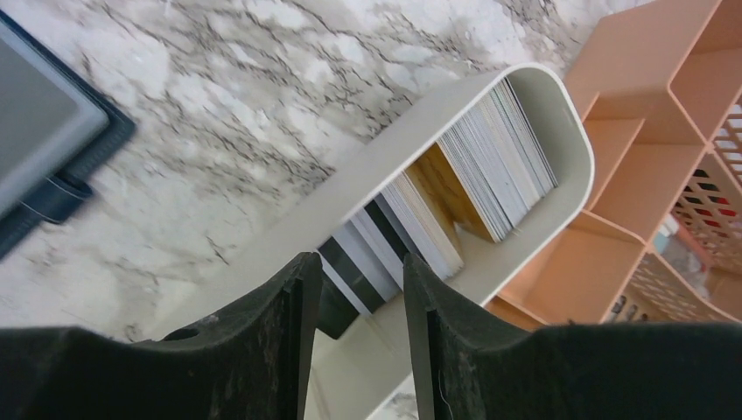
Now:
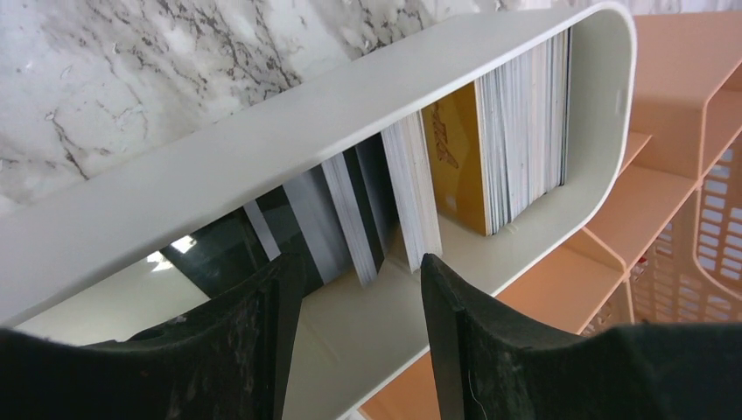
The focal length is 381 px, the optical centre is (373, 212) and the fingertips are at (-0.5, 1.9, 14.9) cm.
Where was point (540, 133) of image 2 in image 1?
[513, 156]
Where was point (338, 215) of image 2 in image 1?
[379, 252]
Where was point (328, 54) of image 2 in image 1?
[348, 147]
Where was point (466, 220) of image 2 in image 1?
[482, 233]
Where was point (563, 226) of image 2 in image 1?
[558, 221]
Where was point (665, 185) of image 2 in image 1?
[674, 155]
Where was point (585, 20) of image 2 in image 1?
[510, 75]
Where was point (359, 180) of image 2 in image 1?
[386, 225]
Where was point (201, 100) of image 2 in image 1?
[277, 201]
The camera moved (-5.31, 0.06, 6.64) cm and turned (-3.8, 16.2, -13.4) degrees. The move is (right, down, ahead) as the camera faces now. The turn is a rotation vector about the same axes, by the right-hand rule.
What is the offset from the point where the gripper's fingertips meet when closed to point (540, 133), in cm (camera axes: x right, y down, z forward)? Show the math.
In image 1: (513, 156)
Lens distortion: small
Without the rotation = (513, 156) rotated by (3.8, -16.2, 13.4) degrees = (412, 155)
Shift in x = 412 − 540 = -128 px
Pixels from centre = 412 − 373 = 39 px
Depth = (focal length × move right − pixels from centre × move ahead) / shift = (381 × (-5.31) − 39 × 6.64) / (-128) = (-2023.11 − 258.96) / (-128) = -2282.07 / (-128) = 17.8 cm
Right of the camera = (x − centre x) × depth / focal length = (540 − 373) × 17.8 / 381 = 7.8 cm
Down from the camera = (y − centre y) × depth / focal length = (133 − 212) × 17.8 / 381 = -3.7 cm
Offset = (right, down, depth) − fingertips = (7.8, -3.7, 17.8) − (-0.5, 1.9, 14.9) = (8.3, -5.6, 2.9) cm
Between the fingers? no
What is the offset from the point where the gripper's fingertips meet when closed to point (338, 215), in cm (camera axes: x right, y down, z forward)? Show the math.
In image 1: (379, 252)
Lens distortion: small
Without the rotation = (379, 252) rotated by (3.8, -16.2, 13.4) degrees = (263, 215)
Shift in x = 263 − 338 = -75 px
Pixels from centre = 263 − 373 = -110 px
Depth = (focal length × move right − pixels from centre × move ahead) / shift = (381 × (-5.31) − (-110) × 6.64) / (-75) = (-2023.11 − (-730.4)) / (-75) = -1292.71 / (-75) = 17.2 cm
Right of the camera = (x − centre x) × depth / focal length = (338 − 373) × 17.2 / 381 = -1.6 cm
Down from the camera = (y − centre y) × depth / focal length = (215 − 212) × 17.2 / 381 = 0.1 cm
Offset = (right, down, depth) − fingertips = (-1.6, 0.1, 17.2) − (-0.5, 1.9, 14.9) = (-1.1, -1.8, 2.3) cm
Between the fingers? no
